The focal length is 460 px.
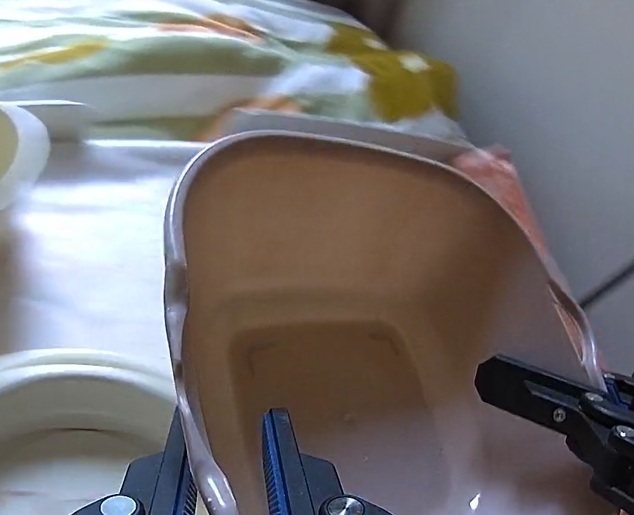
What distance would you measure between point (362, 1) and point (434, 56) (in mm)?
298

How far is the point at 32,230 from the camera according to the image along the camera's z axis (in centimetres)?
23.8

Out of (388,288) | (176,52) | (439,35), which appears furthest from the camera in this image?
(439,35)

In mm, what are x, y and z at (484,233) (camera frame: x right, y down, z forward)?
(69, -11, 179)

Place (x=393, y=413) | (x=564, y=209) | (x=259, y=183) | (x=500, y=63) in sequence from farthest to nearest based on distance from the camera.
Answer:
1. (x=500, y=63)
2. (x=564, y=209)
3. (x=393, y=413)
4. (x=259, y=183)

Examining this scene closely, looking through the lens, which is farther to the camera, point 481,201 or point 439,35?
point 439,35

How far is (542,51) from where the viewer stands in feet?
2.878

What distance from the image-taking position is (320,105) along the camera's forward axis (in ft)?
2.490

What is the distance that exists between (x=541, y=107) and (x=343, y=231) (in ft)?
3.102

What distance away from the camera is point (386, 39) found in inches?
53.53

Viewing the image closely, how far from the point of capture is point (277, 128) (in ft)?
1.163

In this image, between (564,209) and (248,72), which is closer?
(248,72)

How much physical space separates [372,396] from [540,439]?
0.231 ft

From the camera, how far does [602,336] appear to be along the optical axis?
0.770 meters

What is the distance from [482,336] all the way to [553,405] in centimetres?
4.9

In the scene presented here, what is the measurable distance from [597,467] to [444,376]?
81 millimetres

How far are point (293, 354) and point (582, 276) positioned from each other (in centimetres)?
85.7

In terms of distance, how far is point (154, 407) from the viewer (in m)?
0.168

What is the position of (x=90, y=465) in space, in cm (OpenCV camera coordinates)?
(-9.1, 8.5, 15.7)

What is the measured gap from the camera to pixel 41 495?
141 millimetres

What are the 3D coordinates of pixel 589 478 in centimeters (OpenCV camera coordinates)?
(10.2, 7.3, 13.0)

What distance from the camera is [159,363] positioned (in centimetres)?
22.3

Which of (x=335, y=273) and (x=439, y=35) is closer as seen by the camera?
(x=335, y=273)
